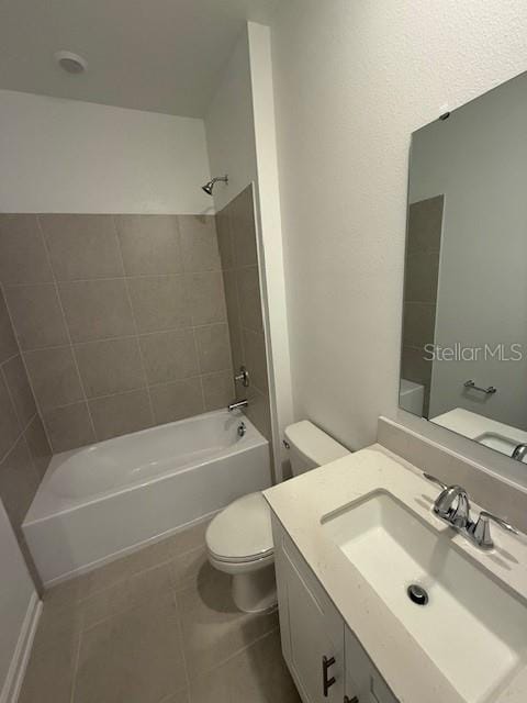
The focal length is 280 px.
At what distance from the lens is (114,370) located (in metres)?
2.02

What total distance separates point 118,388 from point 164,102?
188 centimetres

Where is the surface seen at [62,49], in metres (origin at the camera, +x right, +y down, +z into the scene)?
(-0.91, -1.36, 1.26)

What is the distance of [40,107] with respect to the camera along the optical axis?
158 centimetres

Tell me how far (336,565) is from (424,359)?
1.98ft

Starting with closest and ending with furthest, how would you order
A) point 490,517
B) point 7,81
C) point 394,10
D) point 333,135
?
point 490,517 < point 394,10 < point 333,135 < point 7,81

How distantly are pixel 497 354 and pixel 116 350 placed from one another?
2.09 meters

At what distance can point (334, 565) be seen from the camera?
635mm

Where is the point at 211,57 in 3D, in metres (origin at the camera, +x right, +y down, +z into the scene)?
(-0.26, -1.45, 1.38)

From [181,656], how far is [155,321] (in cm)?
180

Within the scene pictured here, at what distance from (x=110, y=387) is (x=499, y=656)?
2.18 meters

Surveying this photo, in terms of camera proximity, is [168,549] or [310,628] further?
[168,549]

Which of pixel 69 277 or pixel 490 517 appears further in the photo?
pixel 69 277

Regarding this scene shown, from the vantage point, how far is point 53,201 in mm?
1709

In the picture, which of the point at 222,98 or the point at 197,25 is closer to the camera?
the point at 197,25

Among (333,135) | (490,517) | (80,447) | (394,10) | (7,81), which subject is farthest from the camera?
(80,447)

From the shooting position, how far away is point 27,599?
1.31m

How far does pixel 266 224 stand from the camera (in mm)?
1390

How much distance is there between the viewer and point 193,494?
1.73 metres

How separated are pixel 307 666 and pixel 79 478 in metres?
1.77

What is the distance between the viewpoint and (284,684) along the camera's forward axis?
1040 millimetres

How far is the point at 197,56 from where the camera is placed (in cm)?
137

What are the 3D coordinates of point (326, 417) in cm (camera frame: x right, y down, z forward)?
(31, 33, 137)
